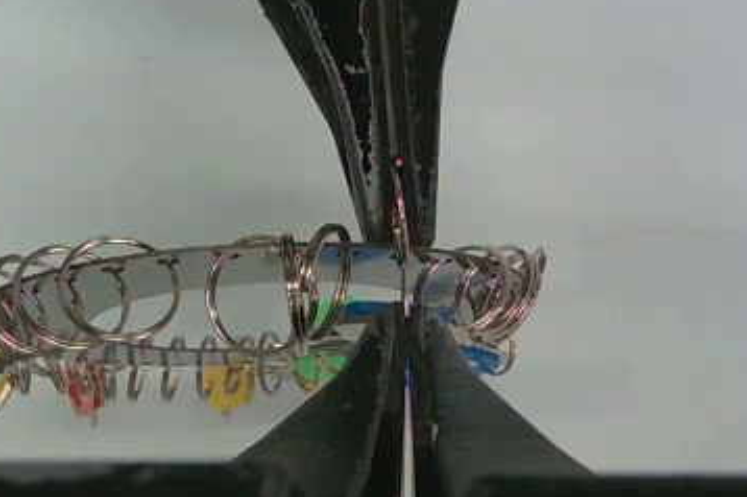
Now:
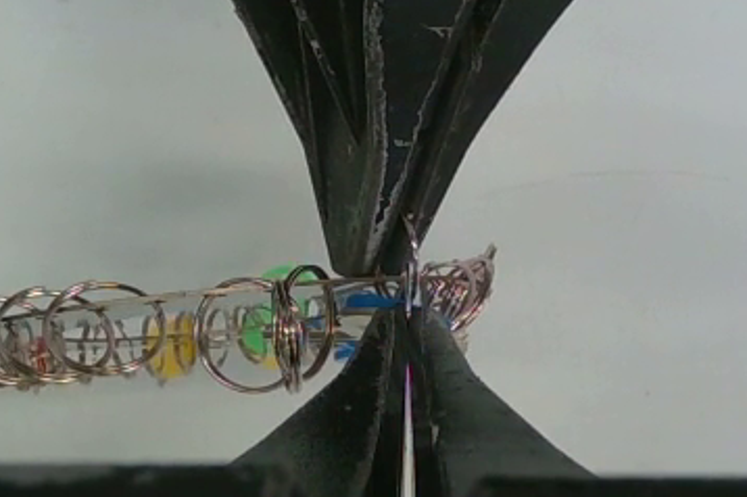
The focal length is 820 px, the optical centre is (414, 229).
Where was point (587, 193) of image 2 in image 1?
[652, 249]
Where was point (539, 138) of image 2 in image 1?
[602, 194]
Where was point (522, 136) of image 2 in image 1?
[585, 192]
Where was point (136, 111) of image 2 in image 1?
[206, 162]
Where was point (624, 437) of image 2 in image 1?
hidden
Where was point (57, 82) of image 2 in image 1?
[133, 134]
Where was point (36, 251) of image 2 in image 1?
hidden
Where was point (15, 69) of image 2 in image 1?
[96, 122]
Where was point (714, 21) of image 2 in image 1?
out of view
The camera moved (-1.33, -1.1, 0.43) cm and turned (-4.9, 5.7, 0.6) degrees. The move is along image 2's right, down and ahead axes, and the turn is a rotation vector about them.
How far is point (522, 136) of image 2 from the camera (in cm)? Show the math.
Match in image 1: (585, 192)
Lens distortion: small
With the camera's turn undone = (585, 192) rotated by (4.9, -5.7, -0.6) degrees = (501, 121)
Disparity in x = 501 - 522 = -21 px
Pixels from centre = 501 - 414 = 87 px
Depth = (focal length * move right - pixels from centre * move ahead) / disparity = (820 * (-1.33) - 87 * 0.43) / (-21) = (-1090.6 - 37.41) / (-21) = -1128.01 / (-21) = 53.7 cm
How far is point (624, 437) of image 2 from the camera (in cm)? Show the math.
Match in image 1: hidden, so can't triangulate
Estimated depth: about 53.9 cm
